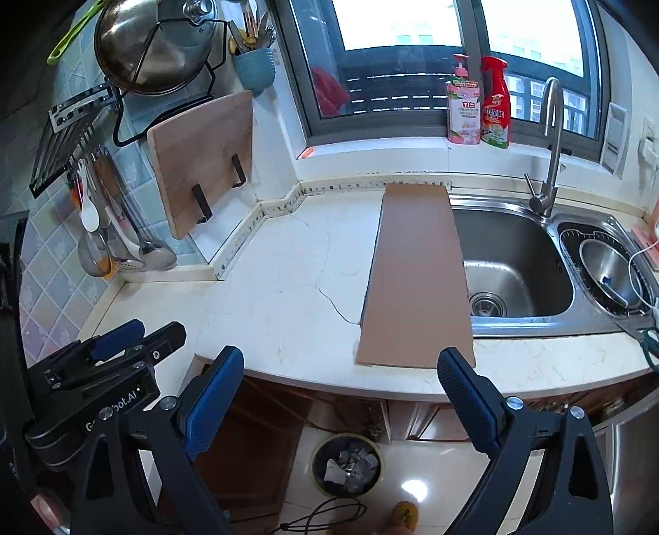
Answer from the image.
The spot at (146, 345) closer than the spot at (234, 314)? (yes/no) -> yes
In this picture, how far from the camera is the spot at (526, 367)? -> approximately 31.5 centimeters
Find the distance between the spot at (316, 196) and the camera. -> approximately 73.3 centimeters
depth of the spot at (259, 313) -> approximately 48.8 centimeters
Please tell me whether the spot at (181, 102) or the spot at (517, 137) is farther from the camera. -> the spot at (517, 137)
